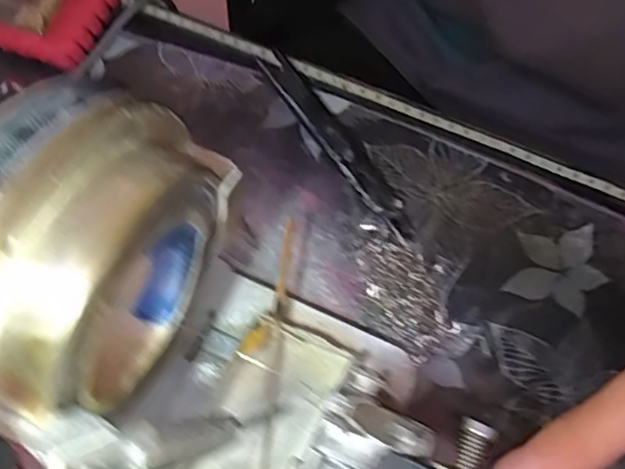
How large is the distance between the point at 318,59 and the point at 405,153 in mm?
286

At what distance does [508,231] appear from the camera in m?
0.35

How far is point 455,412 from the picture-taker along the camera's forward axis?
1.047ft

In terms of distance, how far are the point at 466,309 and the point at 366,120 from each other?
0.13 meters

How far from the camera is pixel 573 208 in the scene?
35.1 cm

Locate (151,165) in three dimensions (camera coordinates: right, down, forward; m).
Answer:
(-0.045, -0.019, 0.164)

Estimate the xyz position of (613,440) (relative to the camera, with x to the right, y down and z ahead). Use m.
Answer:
(0.096, 0.066, 0.187)

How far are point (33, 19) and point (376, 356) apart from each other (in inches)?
11.49

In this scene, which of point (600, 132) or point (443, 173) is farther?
point (600, 132)

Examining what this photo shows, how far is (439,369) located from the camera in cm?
32.5

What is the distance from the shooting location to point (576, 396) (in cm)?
31.9

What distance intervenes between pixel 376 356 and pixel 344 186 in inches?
4.11

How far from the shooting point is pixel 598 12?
1.062 feet

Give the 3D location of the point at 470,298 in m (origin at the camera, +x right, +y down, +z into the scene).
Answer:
(0.091, 0.037, 0.335)

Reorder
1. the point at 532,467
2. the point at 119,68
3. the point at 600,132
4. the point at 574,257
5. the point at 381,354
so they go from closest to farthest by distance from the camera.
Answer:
the point at 532,467, the point at 381,354, the point at 574,257, the point at 119,68, the point at 600,132

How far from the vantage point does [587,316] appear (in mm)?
334

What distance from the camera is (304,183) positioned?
1.163 ft

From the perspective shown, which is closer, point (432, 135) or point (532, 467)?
point (532, 467)

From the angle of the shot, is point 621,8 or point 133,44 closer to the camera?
point 621,8

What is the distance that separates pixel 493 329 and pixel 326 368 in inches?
3.91

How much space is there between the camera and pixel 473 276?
0.34 m

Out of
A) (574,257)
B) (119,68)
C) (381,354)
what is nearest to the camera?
(381,354)

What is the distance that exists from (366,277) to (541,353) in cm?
10.6
